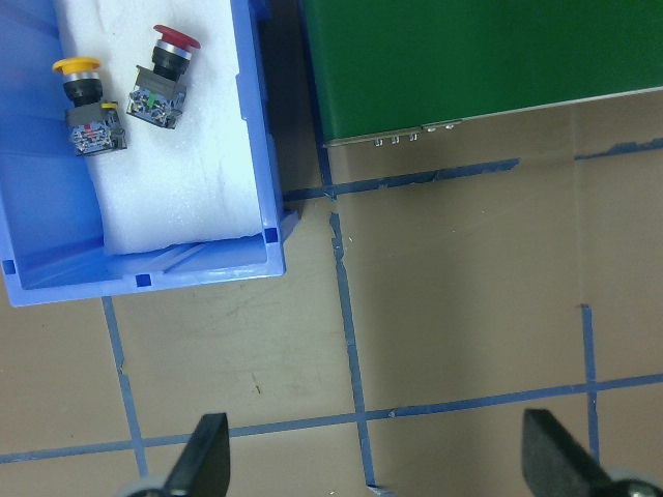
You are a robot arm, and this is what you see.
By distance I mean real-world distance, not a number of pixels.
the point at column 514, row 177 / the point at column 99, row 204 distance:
392 mm
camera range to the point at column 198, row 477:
115 mm
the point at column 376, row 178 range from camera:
466 mm
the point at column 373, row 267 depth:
480 mm
